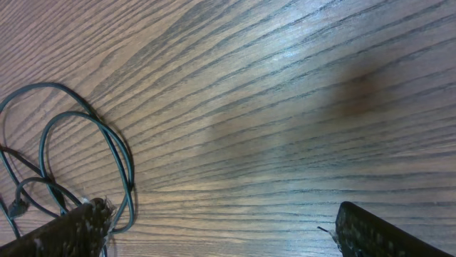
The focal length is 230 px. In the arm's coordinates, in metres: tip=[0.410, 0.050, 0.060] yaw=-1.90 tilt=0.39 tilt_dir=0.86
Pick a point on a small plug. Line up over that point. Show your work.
Small plug: pixel (18, 207)
Where the gripper would land: (262, 152)
Error right in the picture ≈ -0.322 m
Error up in the picture ≈ -0.128 m
Picture right, in the arm's axes = (cos(yaw), sin(yaw)) = (cos(-1.90), sin(-1.90)) = (-0.323, -0.946)
Picture up, in the arm's axes = (-sin(yaw), cos(yaw)) = (0.946, -0.323)
Move = error right × picture right + error up × picture up = -0.322 × (-0.323, -0.946) + (-0.128) × (0.946, -0.323) = (-0.017, 0.346) m
Goal = tip + move = (0.410, 0.050) + (-0.017, 0.346) = (0.393, 0.396) m
Length of the move = √((-0.017)² + 0.346²) = 0.346 m
Lined up to begin with (within 0.02 m)? 0.346 ≥ 0.02, so no
